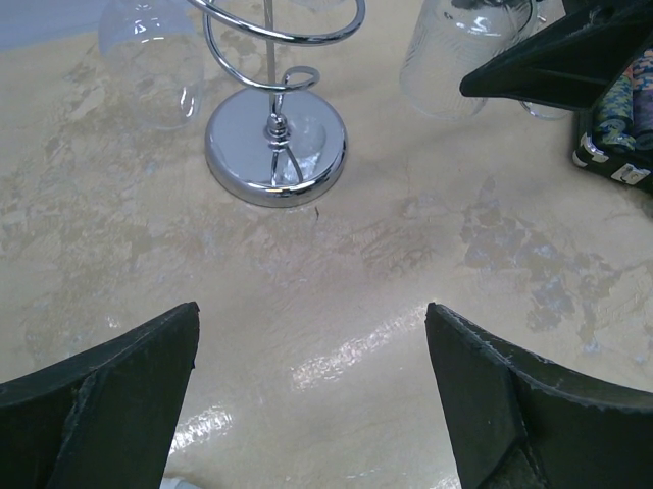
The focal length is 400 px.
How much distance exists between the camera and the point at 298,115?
1.364 feet

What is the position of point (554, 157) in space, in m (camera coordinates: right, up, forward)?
(0.262, 0.107, 0.466)

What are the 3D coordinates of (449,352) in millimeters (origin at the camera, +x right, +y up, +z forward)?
(35, -32, 120)

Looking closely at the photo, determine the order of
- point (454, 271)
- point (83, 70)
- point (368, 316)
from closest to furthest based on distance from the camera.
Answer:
point (368, 316), point (454, 271), point (83, 70)

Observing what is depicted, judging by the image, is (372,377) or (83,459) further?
(372,377)

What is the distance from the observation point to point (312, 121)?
0.416m

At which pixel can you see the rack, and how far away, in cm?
(273, 153), 39.4 cm

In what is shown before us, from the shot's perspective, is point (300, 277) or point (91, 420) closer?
point (91, 420)

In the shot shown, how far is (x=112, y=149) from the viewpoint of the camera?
1.299ft

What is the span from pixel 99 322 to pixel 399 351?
10.09 inches

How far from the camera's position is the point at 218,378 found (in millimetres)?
323

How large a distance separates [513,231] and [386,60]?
0.861ft

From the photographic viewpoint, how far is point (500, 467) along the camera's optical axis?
0.281ft

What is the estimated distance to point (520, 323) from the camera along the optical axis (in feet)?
1.237

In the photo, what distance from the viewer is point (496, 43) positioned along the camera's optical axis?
9.14 inches

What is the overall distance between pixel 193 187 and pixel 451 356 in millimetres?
335

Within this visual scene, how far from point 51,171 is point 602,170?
1.912ft

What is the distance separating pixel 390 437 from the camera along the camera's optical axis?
1.058 feet
